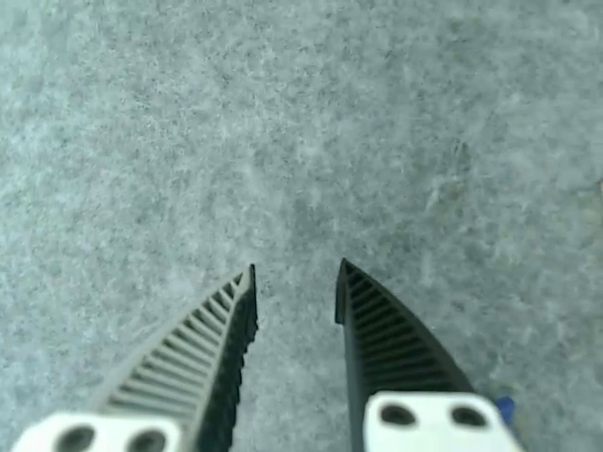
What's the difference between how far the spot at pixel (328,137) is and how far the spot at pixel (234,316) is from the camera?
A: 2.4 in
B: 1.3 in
A
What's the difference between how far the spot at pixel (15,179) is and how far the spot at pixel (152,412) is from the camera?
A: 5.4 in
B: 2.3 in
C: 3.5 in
C
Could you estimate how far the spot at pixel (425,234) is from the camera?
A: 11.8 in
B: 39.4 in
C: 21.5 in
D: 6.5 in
D
